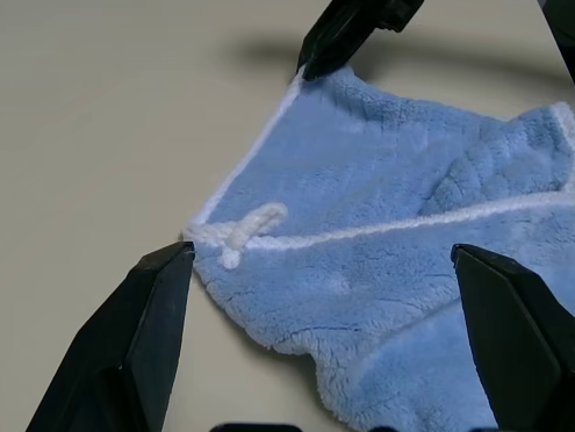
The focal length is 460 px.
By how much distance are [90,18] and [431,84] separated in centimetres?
30.3

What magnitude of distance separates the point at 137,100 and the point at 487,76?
0.279m

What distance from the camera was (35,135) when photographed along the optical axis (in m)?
0.288

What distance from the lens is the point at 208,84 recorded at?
0.341 m

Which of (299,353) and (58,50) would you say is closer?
(299,353)

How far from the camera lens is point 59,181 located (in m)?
0.261

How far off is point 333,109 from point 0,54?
26.5 cm

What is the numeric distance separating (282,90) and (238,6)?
0.154m

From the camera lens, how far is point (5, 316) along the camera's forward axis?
200 mm

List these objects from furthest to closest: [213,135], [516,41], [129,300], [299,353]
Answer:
[516,41] > [213,135] > [299,353] > [129,300]

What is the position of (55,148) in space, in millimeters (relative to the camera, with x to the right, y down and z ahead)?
(-144, -42, 280)

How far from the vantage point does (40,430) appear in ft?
0.209

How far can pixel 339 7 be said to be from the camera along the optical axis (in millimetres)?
337

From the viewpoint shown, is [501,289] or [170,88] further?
[170,88]

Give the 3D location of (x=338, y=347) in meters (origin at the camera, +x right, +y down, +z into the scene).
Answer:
(0.021, 0.054, 0.187)

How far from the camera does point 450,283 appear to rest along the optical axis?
205 mm

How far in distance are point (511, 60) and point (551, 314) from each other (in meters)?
0.383

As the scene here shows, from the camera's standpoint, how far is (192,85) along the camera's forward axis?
1.111 feet

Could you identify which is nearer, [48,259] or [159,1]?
[48,259]

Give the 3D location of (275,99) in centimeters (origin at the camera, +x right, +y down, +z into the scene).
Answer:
(-0.9, -8.4, 33.1)

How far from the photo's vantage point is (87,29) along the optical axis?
38.9 cm

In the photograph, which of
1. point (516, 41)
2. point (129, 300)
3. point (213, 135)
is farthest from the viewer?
point (516, 41)

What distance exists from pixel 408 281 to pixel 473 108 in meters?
0.194
